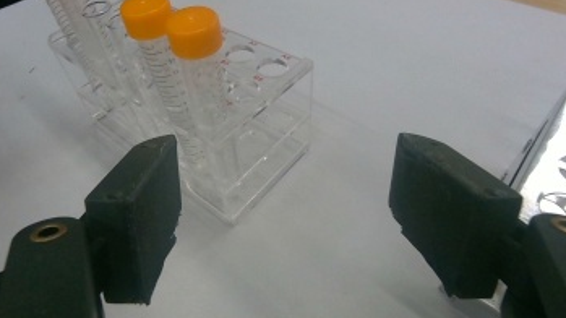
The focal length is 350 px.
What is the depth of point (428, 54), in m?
0.31
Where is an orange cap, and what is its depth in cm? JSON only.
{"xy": [193, 26], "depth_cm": 13.0}
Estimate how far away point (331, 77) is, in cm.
29.7
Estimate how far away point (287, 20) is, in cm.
35.9
